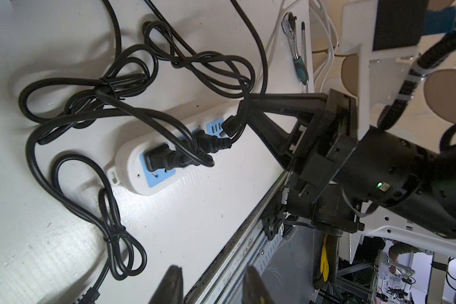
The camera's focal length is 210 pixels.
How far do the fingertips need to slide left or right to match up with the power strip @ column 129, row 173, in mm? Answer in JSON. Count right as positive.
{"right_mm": -73}

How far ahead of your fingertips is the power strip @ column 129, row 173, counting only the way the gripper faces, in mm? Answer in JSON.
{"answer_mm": 100}

